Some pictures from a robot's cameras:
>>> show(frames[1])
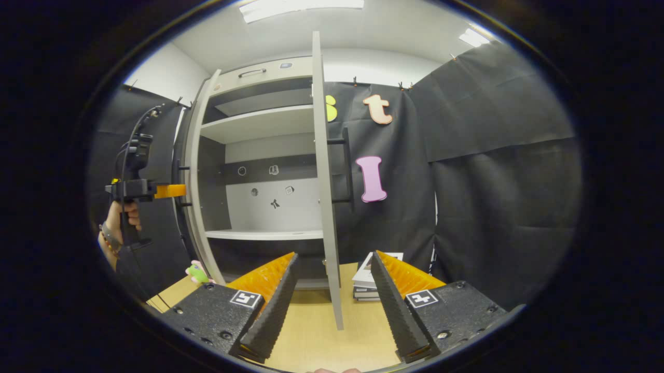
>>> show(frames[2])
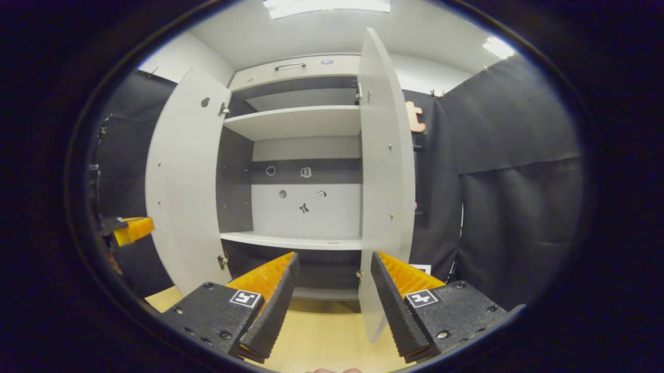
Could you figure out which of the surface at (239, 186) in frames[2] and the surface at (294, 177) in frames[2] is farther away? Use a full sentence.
Measured from the camera, the farther of the surface at (239, 186) in frames[2] and the surface at (294, 177) in frames[2] is the surface at (294, 177) in frames[2].

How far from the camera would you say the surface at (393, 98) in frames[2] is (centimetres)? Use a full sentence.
The camera sees the surface at (393, 98) in frames[2] at a depth of 16.7 cm.

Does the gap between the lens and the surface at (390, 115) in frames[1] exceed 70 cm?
Yes

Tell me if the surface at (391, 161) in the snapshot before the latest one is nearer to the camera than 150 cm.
Yes

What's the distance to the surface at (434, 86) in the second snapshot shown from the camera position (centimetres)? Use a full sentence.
The surface at (434, 86) in the second snapshot shown sits 94.1 cm from the camera.

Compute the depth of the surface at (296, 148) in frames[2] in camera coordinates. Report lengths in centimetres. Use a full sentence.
The estimated depth of the surface at (296, 148) in frames[2] from the camera is 70.7 cm.

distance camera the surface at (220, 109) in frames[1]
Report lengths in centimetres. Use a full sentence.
Looking through the camera, the surface at (220, 109) in frames[1] is about 54.1 cm away.

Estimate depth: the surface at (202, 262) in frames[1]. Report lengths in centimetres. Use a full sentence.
Measured from the camera, the surface at (202, 262) in frames[1] is 43.7 cm away.

